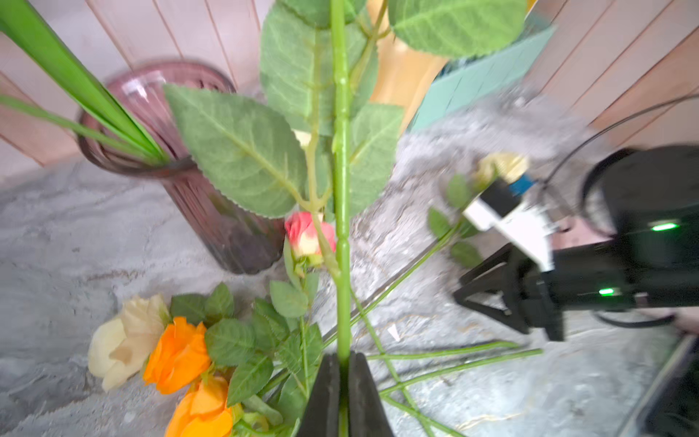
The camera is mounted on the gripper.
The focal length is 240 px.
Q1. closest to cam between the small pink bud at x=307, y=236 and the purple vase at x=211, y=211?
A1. The purple vase.

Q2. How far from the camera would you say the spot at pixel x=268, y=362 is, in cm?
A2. Maybe 26.7 cm.

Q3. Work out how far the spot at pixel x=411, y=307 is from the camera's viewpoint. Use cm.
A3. The camera is 31.9 cm from the spot at pixel x=411, y=307.

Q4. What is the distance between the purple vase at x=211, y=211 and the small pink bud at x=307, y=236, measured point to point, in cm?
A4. I get 10.9 cm.

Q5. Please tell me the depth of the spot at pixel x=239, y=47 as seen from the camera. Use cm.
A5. 45.6 cm.

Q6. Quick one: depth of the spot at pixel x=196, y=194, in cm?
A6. The camera is 20.4 cm from the spot at pixel x=196, y=194.

